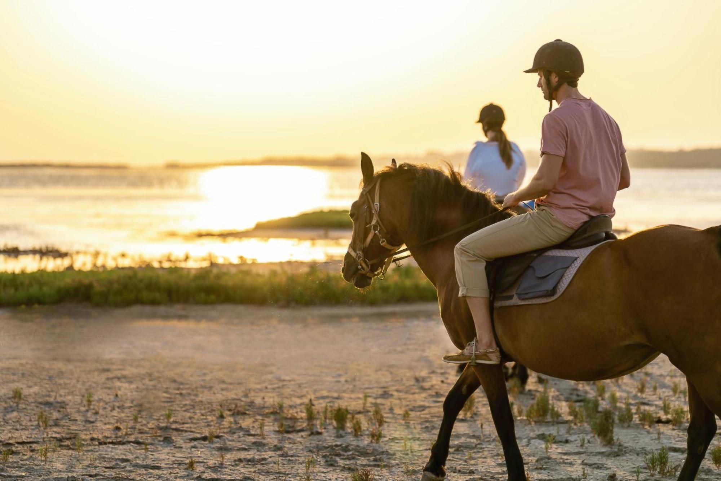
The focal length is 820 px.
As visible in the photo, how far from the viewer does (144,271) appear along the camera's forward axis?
1805 centimetres

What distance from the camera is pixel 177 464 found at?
20.9 feet

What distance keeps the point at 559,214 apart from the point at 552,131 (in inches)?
20.7

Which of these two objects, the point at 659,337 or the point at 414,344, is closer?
the point at 659,337

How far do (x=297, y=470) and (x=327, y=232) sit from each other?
1163 inches

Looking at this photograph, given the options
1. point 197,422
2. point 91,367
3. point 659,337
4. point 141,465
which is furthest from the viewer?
point 91,367

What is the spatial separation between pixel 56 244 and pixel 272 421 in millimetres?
22403

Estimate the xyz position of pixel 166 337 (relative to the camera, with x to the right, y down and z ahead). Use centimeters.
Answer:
(-285, 143, 1200)

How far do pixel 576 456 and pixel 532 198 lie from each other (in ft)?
8.49

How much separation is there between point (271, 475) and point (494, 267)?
2.31 m

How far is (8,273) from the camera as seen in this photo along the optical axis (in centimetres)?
1723

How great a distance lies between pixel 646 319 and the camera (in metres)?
4.68

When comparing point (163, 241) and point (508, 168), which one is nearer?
point (508, 168)

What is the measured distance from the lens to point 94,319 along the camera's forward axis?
1338 cm

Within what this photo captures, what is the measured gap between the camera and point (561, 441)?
7.05 metres

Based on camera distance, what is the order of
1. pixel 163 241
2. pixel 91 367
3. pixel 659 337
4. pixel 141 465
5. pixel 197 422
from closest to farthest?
pixel 659 337 < pixel 141 465 < pixel 197 422 < pixel 91 367 < pixel 163 241

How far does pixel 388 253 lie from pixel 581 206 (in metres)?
1.59

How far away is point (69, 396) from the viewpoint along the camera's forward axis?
336 inches

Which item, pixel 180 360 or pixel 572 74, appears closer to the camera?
pixel 572 74

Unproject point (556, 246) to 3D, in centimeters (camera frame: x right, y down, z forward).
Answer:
(126, 4, 524)

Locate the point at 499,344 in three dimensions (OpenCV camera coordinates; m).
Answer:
(0.93, 0.69, 5.46)

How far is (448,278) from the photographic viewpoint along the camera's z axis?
19.2 feet

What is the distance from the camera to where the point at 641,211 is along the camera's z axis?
4569 centimetres
